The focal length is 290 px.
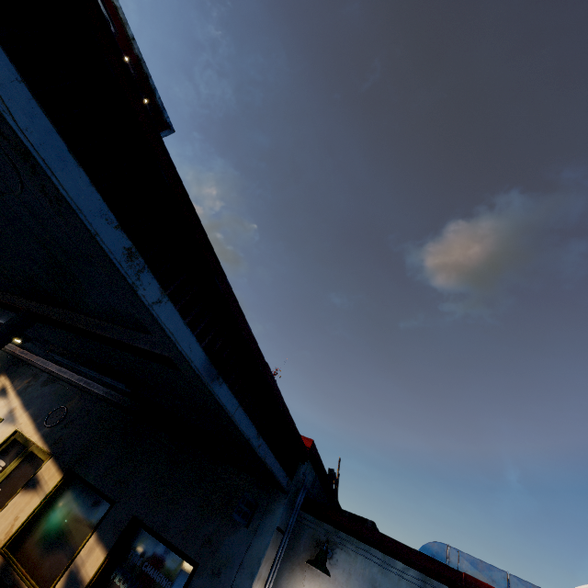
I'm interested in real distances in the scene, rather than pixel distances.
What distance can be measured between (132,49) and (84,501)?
8.28 metres

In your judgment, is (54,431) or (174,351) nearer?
(174,351)

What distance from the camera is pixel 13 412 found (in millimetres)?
8453

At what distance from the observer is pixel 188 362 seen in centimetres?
279

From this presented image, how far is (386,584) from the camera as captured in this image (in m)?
4.93

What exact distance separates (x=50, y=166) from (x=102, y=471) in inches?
290

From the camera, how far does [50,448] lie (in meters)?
7.28

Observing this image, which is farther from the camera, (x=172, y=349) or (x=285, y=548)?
(x=285, y=548)

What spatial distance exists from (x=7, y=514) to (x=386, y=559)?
7838 mm

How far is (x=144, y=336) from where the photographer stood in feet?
11.8

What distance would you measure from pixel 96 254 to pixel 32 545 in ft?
24.4

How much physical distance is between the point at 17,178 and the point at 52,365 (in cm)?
934

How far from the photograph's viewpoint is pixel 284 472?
5117 millimetres

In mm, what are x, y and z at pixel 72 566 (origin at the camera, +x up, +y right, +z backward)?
(-4937, -4021, -5328)

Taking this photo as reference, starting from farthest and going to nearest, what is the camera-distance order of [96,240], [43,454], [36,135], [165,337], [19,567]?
[43,454], [19,567], [165,337], [96,240], [36,135]

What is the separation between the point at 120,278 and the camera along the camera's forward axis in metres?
2.16

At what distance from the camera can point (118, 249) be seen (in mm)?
2059

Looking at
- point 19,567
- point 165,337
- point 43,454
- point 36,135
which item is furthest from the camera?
point 43,454

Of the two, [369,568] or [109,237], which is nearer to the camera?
[109,237]

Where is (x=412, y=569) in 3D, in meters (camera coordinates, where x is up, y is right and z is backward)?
(-4.68, 2.02, -5.00)

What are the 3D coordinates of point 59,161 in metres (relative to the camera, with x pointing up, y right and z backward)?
(0.76, -1.35, -1.69)

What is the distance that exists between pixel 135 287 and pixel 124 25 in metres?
3.84

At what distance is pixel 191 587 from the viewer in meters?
4.75
